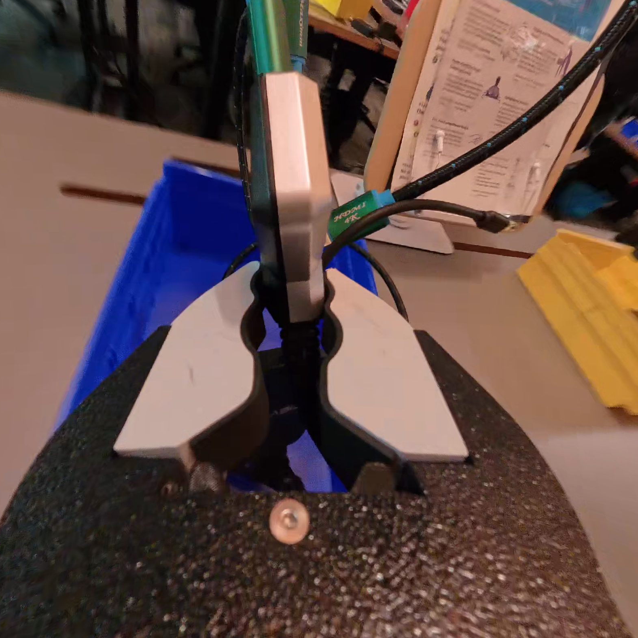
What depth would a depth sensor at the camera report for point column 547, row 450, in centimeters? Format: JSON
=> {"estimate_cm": 43.8}
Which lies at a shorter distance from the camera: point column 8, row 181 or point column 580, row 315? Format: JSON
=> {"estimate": "point column 8, row 181"}
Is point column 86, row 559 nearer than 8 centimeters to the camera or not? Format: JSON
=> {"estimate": true}
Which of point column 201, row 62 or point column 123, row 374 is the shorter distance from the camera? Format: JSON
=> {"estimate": "point column 123, row 374"}
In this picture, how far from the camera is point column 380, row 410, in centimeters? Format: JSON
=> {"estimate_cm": 7.3}
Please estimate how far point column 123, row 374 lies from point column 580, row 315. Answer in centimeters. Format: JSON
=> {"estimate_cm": 66.8}
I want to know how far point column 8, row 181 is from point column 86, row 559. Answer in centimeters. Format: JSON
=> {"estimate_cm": 45.3}
